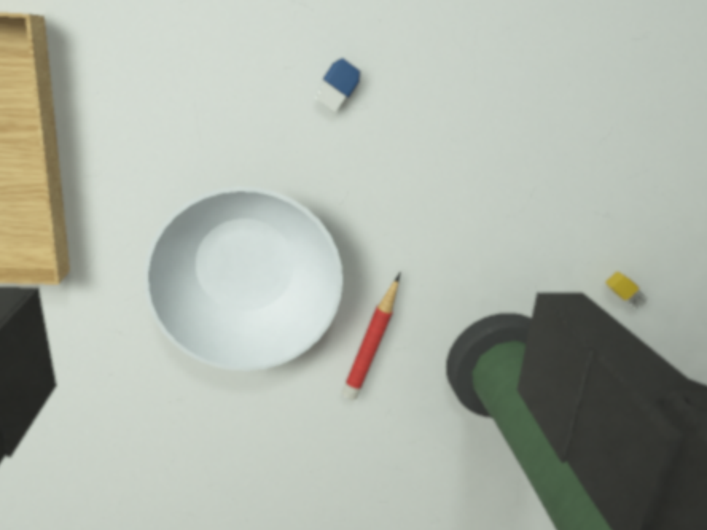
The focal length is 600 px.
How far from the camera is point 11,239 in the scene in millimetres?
408

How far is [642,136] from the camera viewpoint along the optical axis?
0.458 m

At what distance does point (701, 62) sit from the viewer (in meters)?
0.446

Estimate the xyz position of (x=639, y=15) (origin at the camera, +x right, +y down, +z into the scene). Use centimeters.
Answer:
(18.6, -16.4, 42.8)

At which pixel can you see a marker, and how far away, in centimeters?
[370, 342], 46.8 centimeters

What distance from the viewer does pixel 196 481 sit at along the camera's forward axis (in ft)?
1.662

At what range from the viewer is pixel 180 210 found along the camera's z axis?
0.382 meters

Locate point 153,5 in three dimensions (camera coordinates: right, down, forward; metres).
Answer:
(-0.127, -0.164, 0.377)

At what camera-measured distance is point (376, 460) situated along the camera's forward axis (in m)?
0.526

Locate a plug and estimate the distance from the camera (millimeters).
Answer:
(338,83), 400 millimeters

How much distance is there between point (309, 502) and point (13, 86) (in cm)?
41.0

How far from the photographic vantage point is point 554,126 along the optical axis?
44.6cm

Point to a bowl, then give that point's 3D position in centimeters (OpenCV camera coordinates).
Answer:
[242, 279], at (-8.4, 1.1, 44.4)

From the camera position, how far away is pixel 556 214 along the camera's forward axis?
0.469 meters
